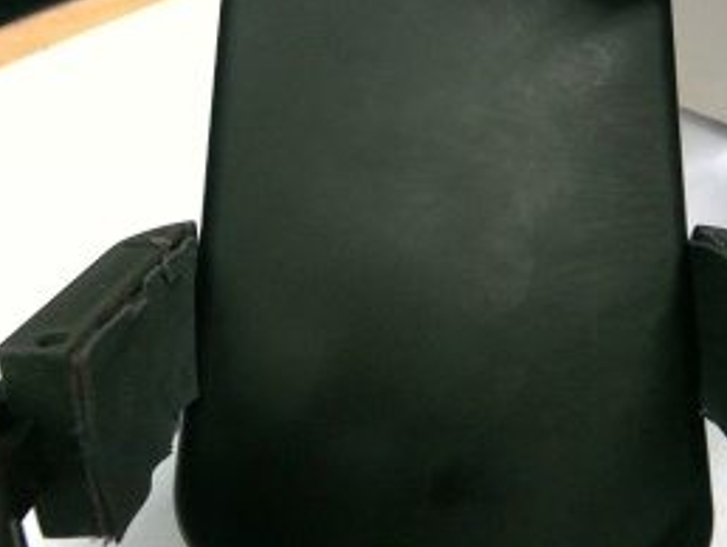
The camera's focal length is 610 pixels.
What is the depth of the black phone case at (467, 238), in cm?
8.7
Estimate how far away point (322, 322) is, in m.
0.083
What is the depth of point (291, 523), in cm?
7.9
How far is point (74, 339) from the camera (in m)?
0.061
